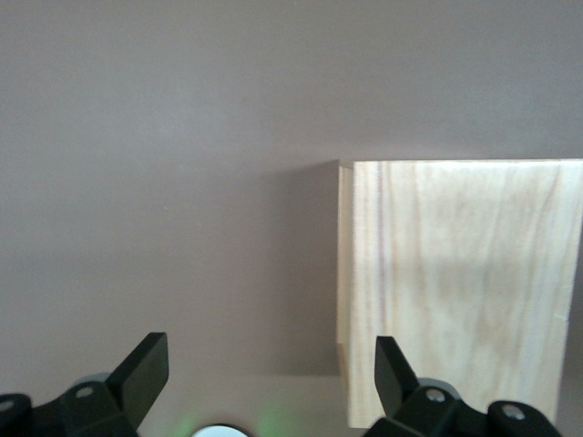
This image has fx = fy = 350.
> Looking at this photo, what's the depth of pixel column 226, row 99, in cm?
Estimated at 58.9 centimetres.
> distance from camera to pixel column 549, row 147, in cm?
Pixel column 549, row 147 sits about 58.6 centimetres away.
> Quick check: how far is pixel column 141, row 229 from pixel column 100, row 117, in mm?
204 millimetres or so.
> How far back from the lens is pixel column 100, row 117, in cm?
About 60.2 centimetres from the camera.
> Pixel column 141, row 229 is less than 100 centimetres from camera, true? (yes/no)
Yes
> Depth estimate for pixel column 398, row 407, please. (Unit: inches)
About 4.5 inches.
